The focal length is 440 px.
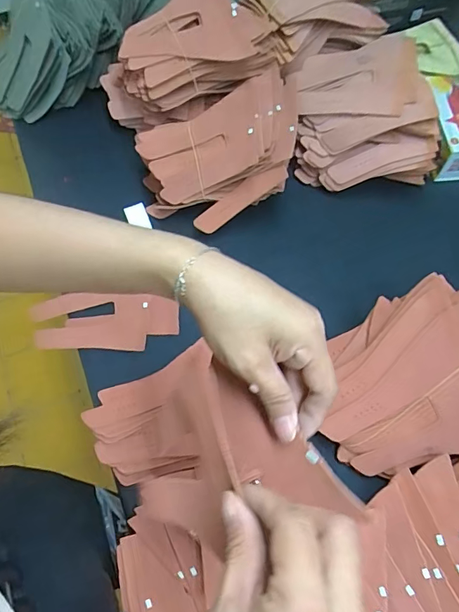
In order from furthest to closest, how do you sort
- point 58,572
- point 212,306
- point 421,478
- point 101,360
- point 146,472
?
1. point 101,360
2. point 146,472
3. point 421,478
4. point 58,572
5. point 212,306

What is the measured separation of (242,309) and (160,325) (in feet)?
1.176

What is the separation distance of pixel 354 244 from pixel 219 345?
1.520ft

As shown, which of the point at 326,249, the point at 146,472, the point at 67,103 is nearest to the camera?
the point at 146,472

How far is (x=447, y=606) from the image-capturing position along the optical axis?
1.354 ft

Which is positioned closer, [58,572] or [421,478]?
[58,572]

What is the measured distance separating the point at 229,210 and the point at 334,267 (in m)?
0.180

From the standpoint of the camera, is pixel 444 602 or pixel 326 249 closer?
pixel 444 602

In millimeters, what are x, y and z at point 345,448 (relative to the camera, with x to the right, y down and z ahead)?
(135, 165, 505)

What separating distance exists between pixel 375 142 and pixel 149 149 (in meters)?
0.317

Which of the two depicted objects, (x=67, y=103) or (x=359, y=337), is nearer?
(x=359, y=337)

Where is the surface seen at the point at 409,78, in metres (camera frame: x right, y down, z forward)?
(0.244, -0.308, 0.591)

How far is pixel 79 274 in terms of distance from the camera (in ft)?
0.959

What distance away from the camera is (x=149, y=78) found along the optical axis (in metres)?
0.624

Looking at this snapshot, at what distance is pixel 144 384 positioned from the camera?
1.820 ft

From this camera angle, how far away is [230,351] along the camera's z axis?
10.01 inches

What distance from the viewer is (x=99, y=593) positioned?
393mm

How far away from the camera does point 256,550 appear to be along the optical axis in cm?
21.5

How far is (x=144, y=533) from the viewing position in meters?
0.487

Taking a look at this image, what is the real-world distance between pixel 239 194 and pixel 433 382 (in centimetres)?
34.7

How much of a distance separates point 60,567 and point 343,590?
0.296 metres

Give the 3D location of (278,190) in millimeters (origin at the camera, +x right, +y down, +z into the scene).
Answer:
(68, -160, 604)

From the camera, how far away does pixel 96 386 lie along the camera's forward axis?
57.2 centimetres
